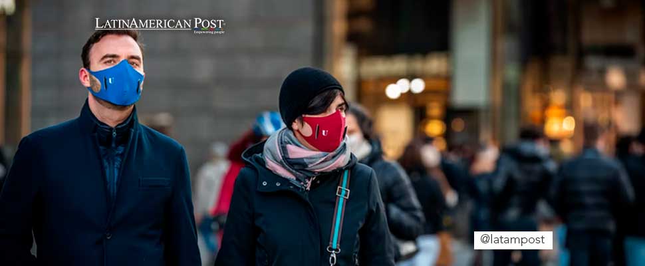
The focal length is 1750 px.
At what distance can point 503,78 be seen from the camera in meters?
38.8

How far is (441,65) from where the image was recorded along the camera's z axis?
128ft

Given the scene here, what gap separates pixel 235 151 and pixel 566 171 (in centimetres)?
548

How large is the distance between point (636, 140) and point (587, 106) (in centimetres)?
3458

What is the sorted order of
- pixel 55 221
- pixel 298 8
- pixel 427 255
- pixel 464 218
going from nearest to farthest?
pixel 55 221 < pixel 427 255 < pixel 298 8 < pixel 464 218

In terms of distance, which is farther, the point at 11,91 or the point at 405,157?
the point at 11,91

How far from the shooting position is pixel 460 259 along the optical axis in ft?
97.5

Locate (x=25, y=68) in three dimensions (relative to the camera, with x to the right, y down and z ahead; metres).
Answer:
(-4.52, -0.99, 26.71)

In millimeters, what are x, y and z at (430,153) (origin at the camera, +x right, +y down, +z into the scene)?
(1511, 284, 24536)

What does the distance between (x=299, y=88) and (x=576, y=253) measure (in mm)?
11610

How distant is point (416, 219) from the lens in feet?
35.6

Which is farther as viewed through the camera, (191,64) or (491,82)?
(491,82)

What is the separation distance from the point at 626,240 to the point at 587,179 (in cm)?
201

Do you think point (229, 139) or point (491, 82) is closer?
point (229, 139)

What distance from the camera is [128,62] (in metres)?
6.95

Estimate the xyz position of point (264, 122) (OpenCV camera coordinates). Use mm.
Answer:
(-416, -75, 12701)

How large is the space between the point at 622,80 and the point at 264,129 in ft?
142

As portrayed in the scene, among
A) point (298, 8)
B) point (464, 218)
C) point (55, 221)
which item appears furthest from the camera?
point (464, 218)

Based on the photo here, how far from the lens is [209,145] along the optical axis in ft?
89.3

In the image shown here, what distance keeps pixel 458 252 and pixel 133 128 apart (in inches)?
1001

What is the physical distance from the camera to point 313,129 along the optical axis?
7051mm

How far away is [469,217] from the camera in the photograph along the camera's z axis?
32070mm

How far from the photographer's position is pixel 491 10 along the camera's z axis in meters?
38.0
